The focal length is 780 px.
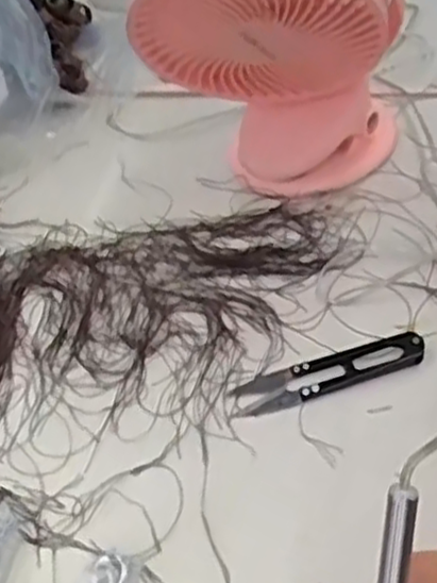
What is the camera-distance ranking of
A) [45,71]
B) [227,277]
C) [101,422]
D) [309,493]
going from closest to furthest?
[309,493], [101,422], [227,277], [45,71]

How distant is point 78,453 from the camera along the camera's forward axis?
1.276 feet

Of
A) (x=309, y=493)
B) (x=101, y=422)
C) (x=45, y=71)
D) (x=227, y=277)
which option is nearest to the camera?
(x=309, y=493)

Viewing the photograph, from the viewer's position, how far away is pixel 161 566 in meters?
0.344

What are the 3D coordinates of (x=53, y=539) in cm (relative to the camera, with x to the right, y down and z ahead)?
(-7.4, 11.2, 35.7)

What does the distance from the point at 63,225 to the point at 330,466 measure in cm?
23.3

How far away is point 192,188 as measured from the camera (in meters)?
0.505

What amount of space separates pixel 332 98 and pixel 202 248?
0.394 ft

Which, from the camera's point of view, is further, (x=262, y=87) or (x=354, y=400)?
(x=262, y=87)

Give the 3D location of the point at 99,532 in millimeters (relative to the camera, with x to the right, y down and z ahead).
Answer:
(-54, 109, 355)

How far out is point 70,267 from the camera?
0.462 meters

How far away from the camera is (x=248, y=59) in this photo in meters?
0.432

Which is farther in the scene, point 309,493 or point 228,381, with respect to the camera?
point 228,381

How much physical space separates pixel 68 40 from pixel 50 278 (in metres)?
0.234

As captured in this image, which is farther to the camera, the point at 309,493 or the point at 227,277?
the point at 227,277

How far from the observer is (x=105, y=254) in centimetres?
46.4

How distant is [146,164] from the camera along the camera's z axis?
530 millimetres

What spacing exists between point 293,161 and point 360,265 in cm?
10.8

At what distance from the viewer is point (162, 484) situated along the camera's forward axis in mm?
368

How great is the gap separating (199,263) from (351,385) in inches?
4.74

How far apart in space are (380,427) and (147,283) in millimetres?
159

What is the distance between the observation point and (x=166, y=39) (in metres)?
0.422

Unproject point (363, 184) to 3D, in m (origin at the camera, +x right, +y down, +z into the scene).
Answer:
(0.090, -0.067, 0.483)
